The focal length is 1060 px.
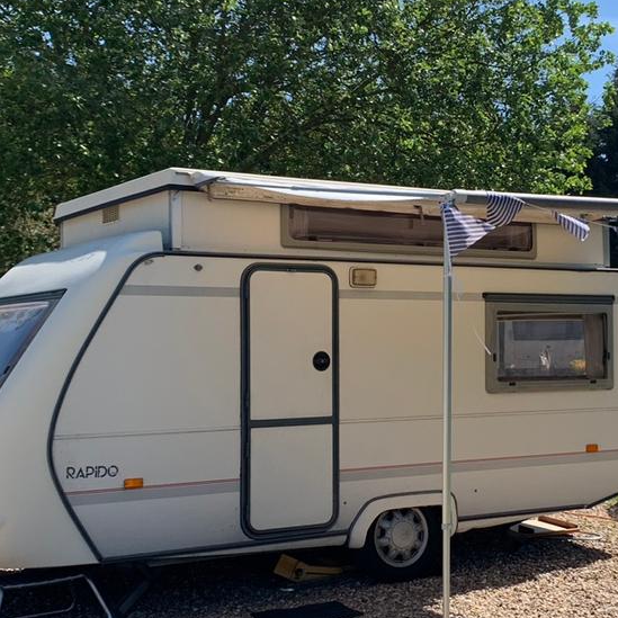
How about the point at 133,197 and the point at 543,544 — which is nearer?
the point at 133,197

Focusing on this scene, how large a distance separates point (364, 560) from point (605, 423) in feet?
6.93

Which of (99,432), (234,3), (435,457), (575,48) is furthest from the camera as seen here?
(575,48)

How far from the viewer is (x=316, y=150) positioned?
51.3ft

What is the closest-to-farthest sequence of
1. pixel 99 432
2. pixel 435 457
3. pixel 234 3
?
pixel 99 432 → pixel 435 457 → pixel 234 3

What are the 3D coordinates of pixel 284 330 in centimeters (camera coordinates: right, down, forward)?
(-15, 13, 652)

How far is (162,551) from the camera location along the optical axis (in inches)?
242

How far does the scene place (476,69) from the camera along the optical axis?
15.4 meters

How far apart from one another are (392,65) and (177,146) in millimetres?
3329

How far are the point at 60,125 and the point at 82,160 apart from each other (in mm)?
531

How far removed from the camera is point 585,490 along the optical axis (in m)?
7.54

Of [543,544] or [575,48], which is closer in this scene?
[543,544]

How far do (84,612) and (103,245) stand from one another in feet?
7.24

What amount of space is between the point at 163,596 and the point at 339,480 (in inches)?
53.4

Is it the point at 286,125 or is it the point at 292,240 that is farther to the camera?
the point at 286,125

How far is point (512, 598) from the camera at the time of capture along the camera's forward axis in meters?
6.57

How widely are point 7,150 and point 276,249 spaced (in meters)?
8.55

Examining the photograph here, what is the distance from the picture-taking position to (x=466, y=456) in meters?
7.00

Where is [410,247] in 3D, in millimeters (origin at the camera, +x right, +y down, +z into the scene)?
(677, -413, 7034)

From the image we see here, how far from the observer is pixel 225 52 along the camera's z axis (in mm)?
14365

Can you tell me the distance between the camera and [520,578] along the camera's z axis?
7123 mm

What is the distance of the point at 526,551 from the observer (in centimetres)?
797

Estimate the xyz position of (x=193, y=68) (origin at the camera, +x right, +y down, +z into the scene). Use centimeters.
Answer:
(-150, -315, 1413)
